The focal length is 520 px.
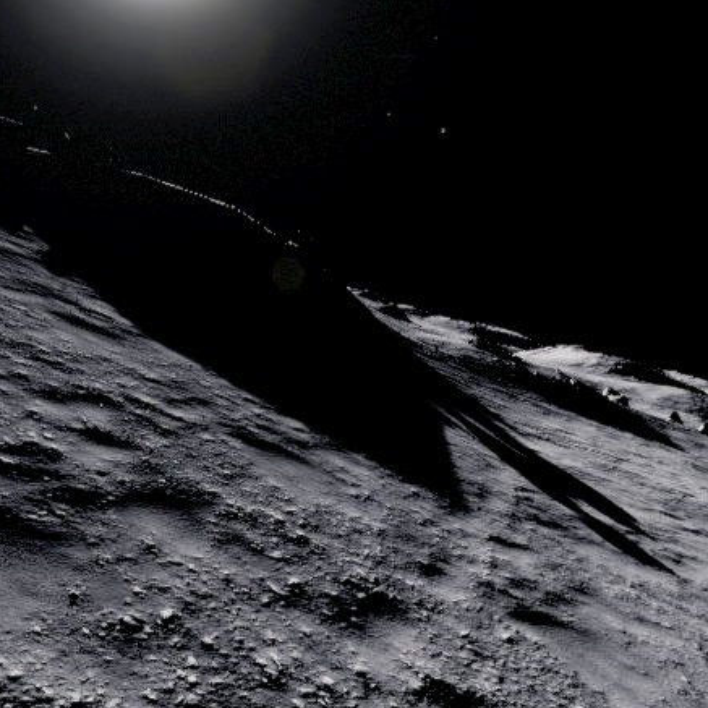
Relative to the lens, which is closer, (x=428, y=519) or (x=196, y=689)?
(x=196, y=689)

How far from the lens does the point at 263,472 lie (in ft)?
21.2

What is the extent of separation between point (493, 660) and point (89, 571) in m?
3.62

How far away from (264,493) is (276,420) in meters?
2.77

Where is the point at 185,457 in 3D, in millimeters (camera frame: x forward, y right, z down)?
(5866, -1976, 1230)

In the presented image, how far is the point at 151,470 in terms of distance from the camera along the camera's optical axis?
17.2 ft

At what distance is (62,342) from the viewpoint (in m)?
7.50

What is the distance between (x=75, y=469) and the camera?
4.64 meters

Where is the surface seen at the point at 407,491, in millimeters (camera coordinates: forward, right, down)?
(8210, 819, 2220)

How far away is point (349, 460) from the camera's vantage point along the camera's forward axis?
835cm

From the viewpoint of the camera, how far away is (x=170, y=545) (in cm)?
423

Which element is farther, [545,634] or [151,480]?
[545,634]

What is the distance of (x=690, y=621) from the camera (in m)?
7.73

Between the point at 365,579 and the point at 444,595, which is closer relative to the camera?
the point at 365,579

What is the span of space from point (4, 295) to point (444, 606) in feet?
26.8

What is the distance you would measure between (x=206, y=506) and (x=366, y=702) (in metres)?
2.36

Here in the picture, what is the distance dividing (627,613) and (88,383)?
25.7ft

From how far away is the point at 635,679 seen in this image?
548 centimetres

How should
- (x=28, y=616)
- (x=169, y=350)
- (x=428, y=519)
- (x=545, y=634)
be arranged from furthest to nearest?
(x=169, y=350)
(x=428, y=519)
(x=545, y=634)
(x=28, y=616)

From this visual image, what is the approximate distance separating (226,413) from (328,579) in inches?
145

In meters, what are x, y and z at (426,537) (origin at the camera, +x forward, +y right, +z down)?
(6.86, 0.94, 2.46)

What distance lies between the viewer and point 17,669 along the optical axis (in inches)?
103

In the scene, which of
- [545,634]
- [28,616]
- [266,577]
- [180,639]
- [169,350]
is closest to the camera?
[28,616]
